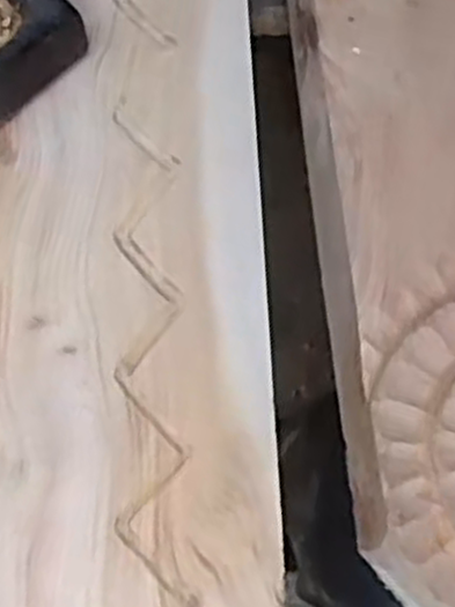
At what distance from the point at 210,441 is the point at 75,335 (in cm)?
5.1

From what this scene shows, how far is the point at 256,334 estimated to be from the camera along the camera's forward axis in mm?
262

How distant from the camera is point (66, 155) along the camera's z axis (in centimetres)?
27.7

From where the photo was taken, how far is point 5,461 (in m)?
0.251

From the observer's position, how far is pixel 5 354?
0.851 feet

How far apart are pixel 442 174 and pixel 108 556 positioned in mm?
153

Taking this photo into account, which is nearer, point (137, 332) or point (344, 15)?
point (137, 332)

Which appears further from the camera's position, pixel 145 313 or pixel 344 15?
pixel 344 15

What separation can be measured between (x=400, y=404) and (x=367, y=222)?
0.056 meters

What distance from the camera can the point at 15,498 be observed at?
0.248m

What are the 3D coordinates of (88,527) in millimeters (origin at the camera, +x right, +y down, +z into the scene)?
(-39, 63, 247)

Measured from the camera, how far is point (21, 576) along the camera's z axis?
24.3cm

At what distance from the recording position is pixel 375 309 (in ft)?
0.867

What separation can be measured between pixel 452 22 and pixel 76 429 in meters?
0.181

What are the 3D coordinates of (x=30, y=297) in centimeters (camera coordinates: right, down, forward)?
(-6.0, -0.2, 26.4)

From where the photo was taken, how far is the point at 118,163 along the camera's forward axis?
0.909ft

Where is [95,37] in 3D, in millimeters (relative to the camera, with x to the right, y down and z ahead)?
(-44, -89, 288)

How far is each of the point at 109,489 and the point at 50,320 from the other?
0.174 feet

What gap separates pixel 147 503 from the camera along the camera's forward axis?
0.249 m

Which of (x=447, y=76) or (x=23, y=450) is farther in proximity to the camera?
(x=447, y=76)

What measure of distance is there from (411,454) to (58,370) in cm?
10.6
